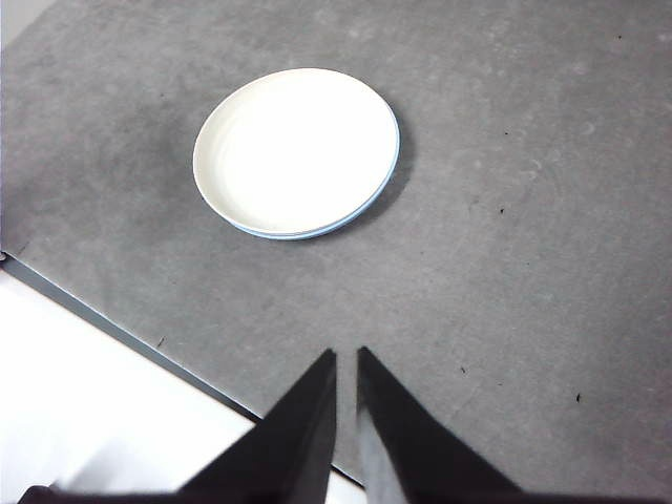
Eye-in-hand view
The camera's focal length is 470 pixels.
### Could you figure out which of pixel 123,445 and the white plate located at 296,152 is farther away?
The white plate located at 296,152 is deeper.

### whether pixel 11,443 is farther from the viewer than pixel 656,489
yes

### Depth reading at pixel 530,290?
I'd say 38.6 cm.

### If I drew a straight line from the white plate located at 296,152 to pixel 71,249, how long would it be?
It's about 26.0 cm.

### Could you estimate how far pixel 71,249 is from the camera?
It's about 50.4 cm away.

